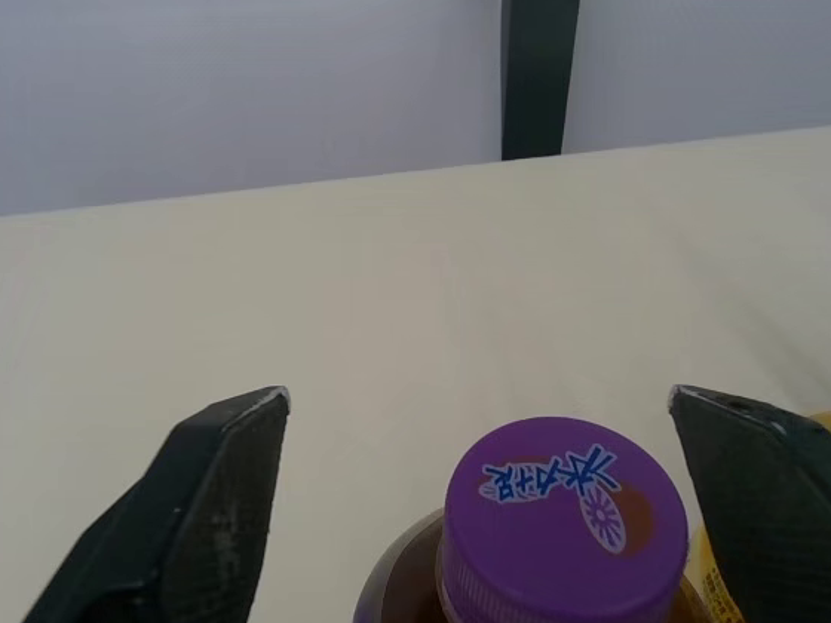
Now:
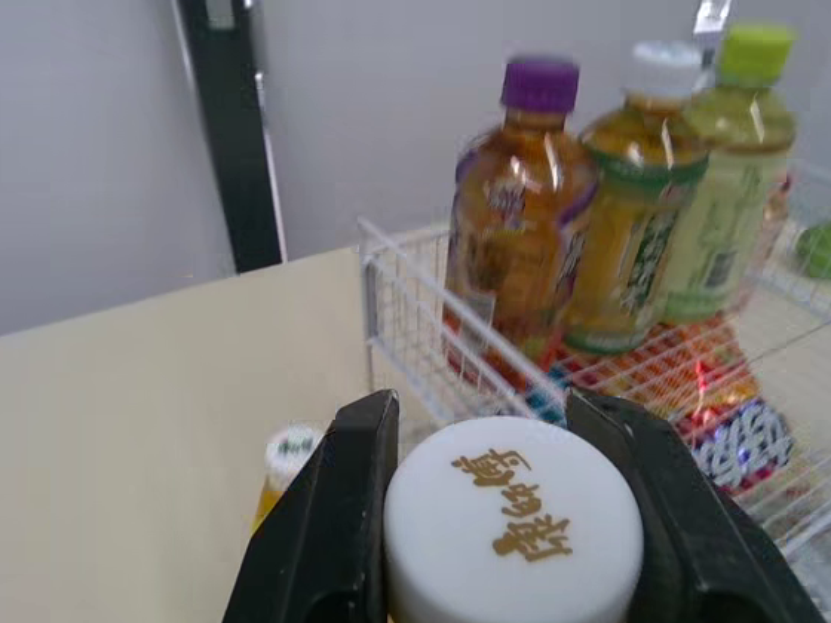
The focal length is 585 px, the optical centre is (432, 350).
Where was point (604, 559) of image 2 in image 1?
moved
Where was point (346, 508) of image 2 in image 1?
on the gripper
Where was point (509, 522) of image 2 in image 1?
moved
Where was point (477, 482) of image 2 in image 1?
moved
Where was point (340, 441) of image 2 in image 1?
on the gripper
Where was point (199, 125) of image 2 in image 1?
out of view
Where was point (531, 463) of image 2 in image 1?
moved
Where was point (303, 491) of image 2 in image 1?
on the gripper
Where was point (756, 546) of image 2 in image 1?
on the gripper
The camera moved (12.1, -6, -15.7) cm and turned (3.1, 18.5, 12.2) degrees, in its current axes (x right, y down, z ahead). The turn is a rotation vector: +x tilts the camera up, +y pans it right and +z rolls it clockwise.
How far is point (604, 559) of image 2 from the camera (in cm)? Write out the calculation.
Match in image 1: it moved, so can't triangulate
Estimated depth ≈ 6.5 cm
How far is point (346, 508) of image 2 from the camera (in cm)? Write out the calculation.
Match in image 1: it moves with the camera, so can't triangulate
Estimated depth ≈ 6.5 cm
